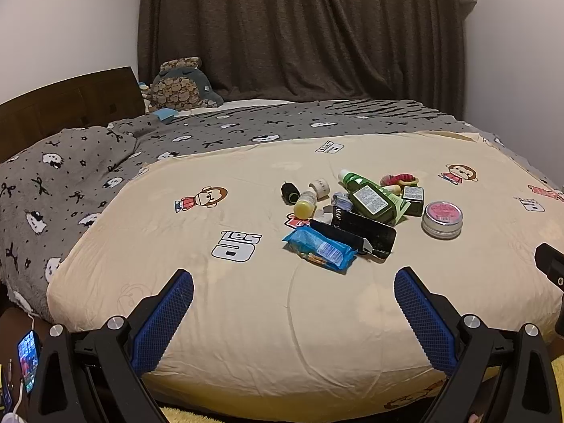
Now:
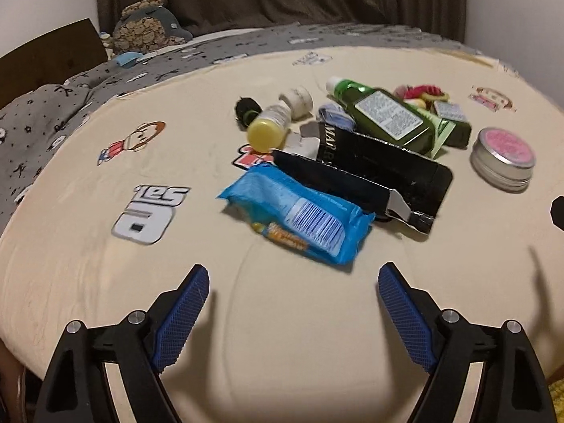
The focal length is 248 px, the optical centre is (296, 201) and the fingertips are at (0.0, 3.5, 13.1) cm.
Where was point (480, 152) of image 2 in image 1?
[425, 218]
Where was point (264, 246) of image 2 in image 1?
[305, 263]
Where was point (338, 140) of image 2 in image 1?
[342, 215]
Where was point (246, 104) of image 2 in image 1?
[289, 188]
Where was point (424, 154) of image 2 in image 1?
[388, 221]
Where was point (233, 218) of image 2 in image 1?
[289, 251]
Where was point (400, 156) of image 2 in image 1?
[372, 223]
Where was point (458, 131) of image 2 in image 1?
[415, 206]
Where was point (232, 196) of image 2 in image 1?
[290, 240]
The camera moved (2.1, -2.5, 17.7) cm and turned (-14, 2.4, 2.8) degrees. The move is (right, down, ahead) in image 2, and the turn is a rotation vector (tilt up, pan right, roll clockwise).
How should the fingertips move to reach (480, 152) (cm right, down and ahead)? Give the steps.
In image 1: (425, 218)
Lens distortion: too large to triangulate
Depth ≈ 17.2 cm
Right of the camera ≈ 16.4 cm
Down from the camera ≈ -4.3 cm
Offset = (right, down, depth) − fingertips = (16.4, -4.3, 17.2) − (0.0, 3.5, 13.1) = (16.4, -7.8, 4.1) cm
Would the fingertips close on that exact spot? no
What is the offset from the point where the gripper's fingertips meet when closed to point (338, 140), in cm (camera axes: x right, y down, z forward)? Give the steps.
In image 1: (342, 215)
Lens distortion: too large to triangulate
Depth ≈ 16.8 cm
Right of the camera ≈ 3.0 cm
Down from the camera ≈ -4.2 cm
Offset = (right, down, depth) − fingertips = (3.0, -4.2, 16.8) − (0.0, 3.5, 13.1) = (3.0, -7.7, 3.7) cm
Would the fingertips close on that exact spot? no
